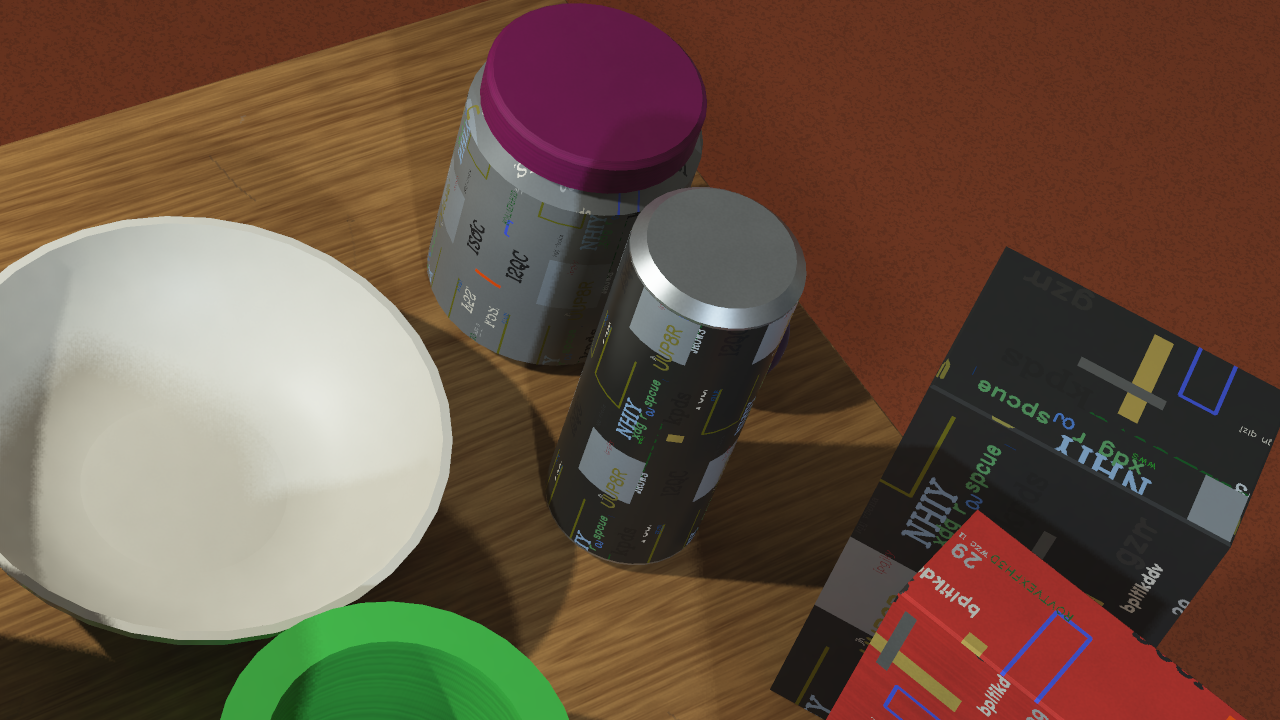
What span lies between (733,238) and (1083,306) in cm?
10.3

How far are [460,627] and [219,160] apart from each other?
0.231 meters

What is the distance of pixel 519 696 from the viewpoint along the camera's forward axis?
736 mm

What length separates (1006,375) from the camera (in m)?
0.696

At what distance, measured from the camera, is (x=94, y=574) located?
0.778 metres

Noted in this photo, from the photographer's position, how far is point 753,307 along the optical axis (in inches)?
28.78

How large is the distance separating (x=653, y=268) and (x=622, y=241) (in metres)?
0.088

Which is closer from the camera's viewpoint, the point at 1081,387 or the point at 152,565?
the point at 1081,387

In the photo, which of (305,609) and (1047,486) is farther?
(305,609)

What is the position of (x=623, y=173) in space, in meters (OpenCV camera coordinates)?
(-0.005, -0.058, 0.795)

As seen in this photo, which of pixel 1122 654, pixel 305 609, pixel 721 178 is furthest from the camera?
pixel 721 178

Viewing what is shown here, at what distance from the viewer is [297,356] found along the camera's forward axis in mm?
833

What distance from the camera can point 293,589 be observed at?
78.4cm

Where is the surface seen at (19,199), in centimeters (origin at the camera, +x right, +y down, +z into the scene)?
(-21.0, -5.4, 86.5)

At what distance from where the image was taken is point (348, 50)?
0.941 metres

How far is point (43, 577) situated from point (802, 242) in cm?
125.6

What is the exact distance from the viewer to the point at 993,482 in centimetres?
70.2
